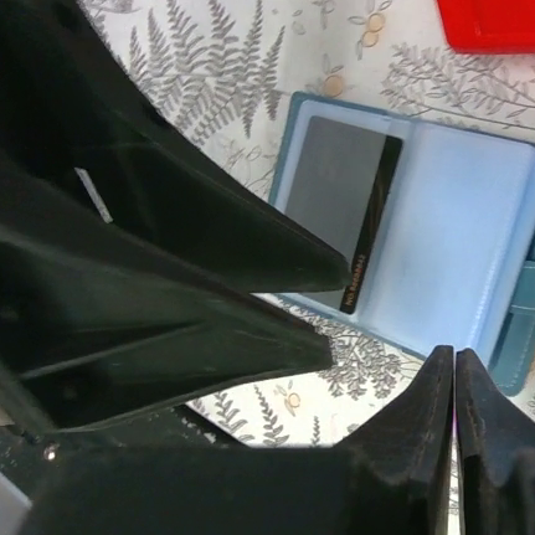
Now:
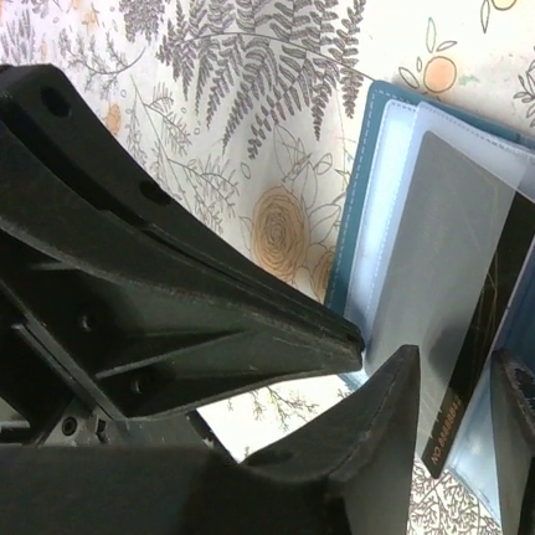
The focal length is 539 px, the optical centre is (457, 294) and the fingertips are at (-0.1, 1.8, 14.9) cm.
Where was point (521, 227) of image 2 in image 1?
[392, 151]
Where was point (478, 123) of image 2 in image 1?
[360, 110]
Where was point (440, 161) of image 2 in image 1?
[325, 131]
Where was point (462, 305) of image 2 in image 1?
[356, 206]
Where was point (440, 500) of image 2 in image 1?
[357, 357]
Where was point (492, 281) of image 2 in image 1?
[377, 190]
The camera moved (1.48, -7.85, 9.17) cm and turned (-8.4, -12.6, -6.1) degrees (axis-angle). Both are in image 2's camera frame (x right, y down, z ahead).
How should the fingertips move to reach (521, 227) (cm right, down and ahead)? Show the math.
Match in image 1: (392, 151)
Lens distortion: small
With the camera's turn undone = (392, 151) rotated by (8.4, 12.6, 6.1) degrees = (532, 62)
Shift in y = 62 − 227 = -165 px
Pixels from centre = 62 − 294 = -232 px
Depth = (focal length × move down − pixels from centre × move ahead) ÷ shift = (539 × (-7.85) − (-232) × 9.17) ÷ (-165) = (-4231.15 − (-2127.44)) ÷ (-165) = -2103.71 ÷ (-165) = 12.7 cm
Right of the camera = (x − centre x) × depth ÷ focal length = (521 − 457) × 12.7 ÷ 539 = 1.5 cm
Down from the camera = (y − centre y) × depth ÷ focal length = (227 − 294) × 12.7 ÷ 539 = -1.6 cm
From the fingertips = (right, down, depth) − fingertips = (1.5, -1.6, 12.7) − (-0.1, 1.8, 14.9) = (1.6, -3.4, -2.2) cm
Between the fingers? no
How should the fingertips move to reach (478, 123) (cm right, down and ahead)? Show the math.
Match in image 1: (360, 110)
Lens distortion: small
With the camera's turn undone = (360, 110) rotated by (8.4, 12.6, 6.1) degrees = (503, 16)
Shift in y = 16 − 123 = -107 px
Pixels from centre = 16 − 294 = -278 px
Depth = (focal length × move down − pixels from centre × move ahead) ÷ shift = (539 × (-7.85) − (-278) × 9.17) ÷ (-107) = (-4231.15 − (-2549.26)) ÷ (-107) = -1681.89 ÷ (-107) = 15.7 cm
Right of the camera = (x − centre x) × depth ÷ focal length = (478 − 457) × 15.7 ÷ 539 = 0.6 cm
Down from the camera = (y − centre y) × depth ÷ focal length = (123 − 294) × 15.7 ÷ 539 = -5.0 cm
From the fingertips = (right, down, depth) − fingertips = (0.6, -5.0, 15.7) − (-0.1, 1.8, 14.9) = (0.7, -6.8, 0.8) cm
Between the fingers? no
